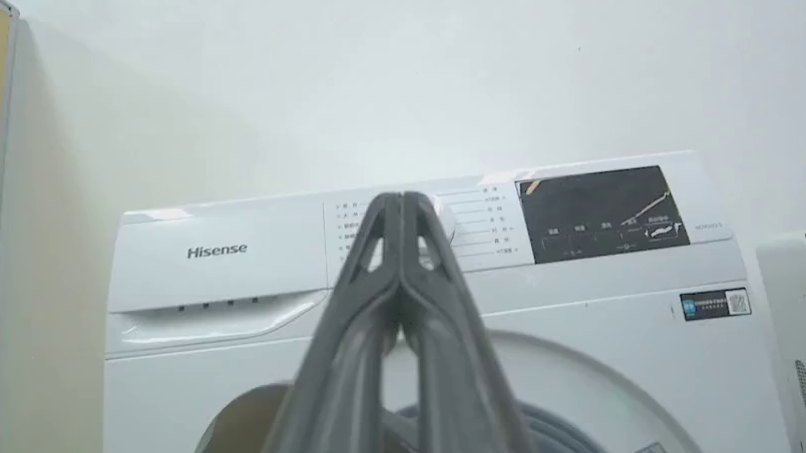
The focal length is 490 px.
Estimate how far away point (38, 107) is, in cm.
93.0
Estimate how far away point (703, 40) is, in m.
0.891
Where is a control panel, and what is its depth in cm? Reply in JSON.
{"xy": [603, 214], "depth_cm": 47.4}
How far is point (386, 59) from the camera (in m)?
0.907
